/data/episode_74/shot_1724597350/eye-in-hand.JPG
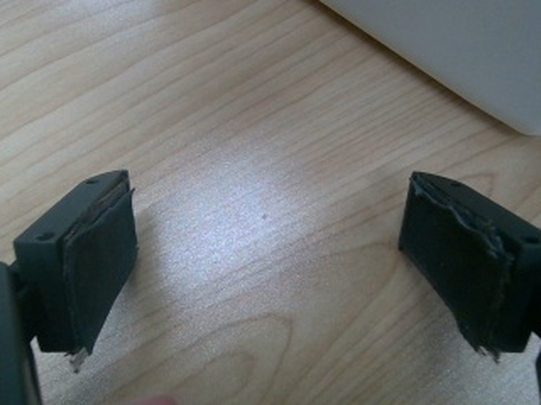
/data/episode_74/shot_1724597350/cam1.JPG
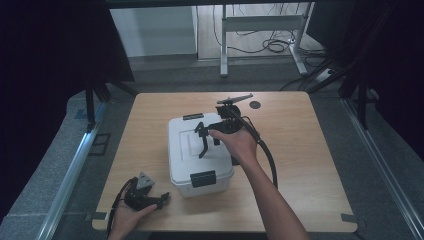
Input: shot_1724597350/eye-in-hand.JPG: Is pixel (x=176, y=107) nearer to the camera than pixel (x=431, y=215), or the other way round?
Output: Pixel (x=431, y=215).
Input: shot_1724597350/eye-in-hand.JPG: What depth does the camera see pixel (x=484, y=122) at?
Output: Looks like 5.0 in.
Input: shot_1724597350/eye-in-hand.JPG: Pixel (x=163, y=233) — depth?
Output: Roughly 4.2 in.
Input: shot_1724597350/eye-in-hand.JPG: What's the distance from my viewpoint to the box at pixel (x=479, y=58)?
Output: That's 4.4 in.
